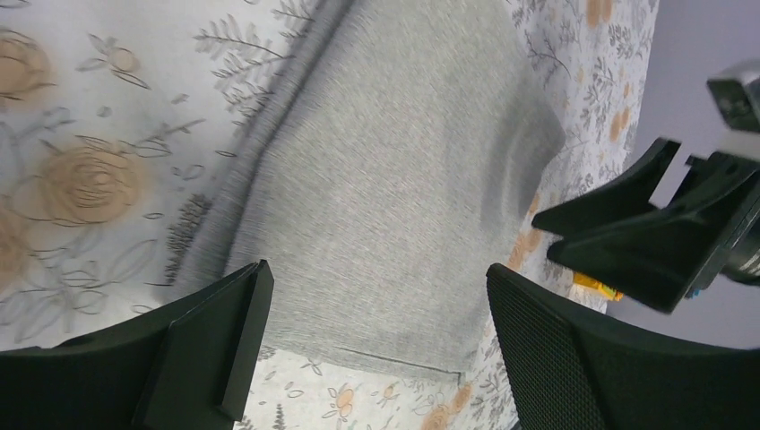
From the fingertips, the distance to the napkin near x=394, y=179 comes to 3.8 in.
